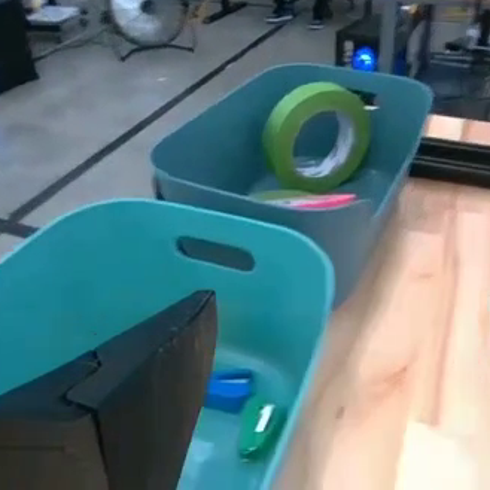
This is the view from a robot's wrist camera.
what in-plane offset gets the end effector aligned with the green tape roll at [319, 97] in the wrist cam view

Left: 0.007 m, up: 0.012 m

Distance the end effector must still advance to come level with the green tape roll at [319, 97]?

0.399 m

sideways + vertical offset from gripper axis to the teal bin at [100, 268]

Left: 0.160 m, down: 0.087 m

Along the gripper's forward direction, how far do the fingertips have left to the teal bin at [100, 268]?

0.208 m

